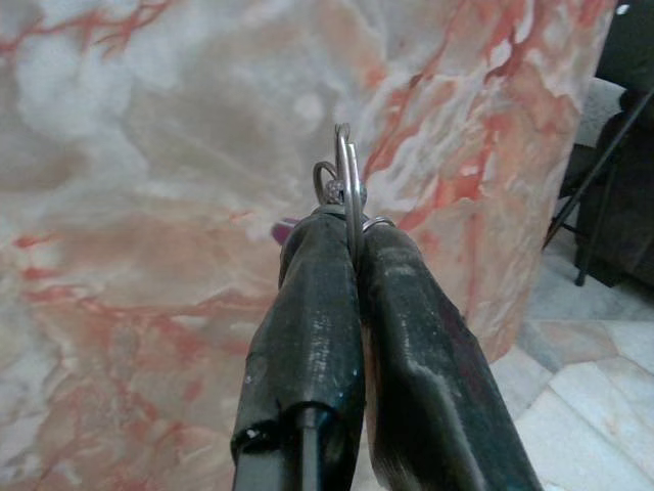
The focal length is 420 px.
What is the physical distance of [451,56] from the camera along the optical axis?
36.6cm

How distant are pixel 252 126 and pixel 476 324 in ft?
1.633

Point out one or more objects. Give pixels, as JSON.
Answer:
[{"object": "key ring", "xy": [346, 183]}]

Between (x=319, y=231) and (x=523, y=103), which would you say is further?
(x=523, y=103)

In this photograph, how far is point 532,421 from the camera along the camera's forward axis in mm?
908

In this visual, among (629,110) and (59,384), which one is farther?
(629,110)

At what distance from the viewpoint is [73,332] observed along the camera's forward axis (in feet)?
0.985

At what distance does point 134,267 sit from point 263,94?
0.513 feet

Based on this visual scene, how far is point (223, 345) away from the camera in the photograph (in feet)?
1.254

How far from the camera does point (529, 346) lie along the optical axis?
1.058 metres

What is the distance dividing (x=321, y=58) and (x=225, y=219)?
0.141m

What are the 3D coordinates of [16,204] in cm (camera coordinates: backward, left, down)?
(-24.5, 18.2, -2.3)

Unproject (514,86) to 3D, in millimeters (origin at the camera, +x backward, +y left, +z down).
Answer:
(-431, -203, -166)

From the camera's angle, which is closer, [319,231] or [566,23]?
[319,231]

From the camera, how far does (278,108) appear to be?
0.302 m

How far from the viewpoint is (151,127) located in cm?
26.3

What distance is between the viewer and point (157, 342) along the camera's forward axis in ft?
1.125

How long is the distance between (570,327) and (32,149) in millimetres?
1234
